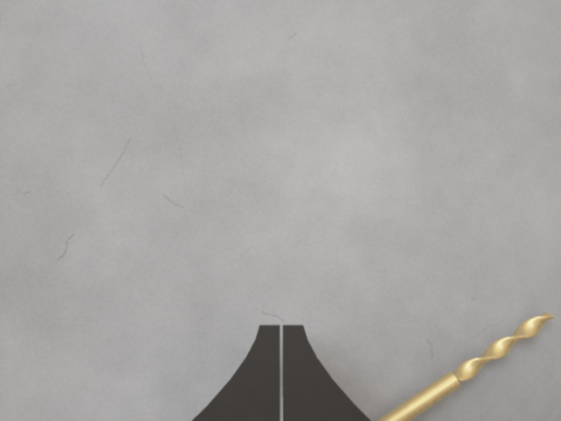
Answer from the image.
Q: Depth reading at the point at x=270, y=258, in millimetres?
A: 129
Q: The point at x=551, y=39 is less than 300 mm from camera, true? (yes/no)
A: Yes.
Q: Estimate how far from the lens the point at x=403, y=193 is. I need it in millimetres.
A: 135
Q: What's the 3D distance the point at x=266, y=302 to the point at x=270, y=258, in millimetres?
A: 14
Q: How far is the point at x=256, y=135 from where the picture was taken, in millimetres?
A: 132
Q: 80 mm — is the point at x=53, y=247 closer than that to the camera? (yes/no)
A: No.
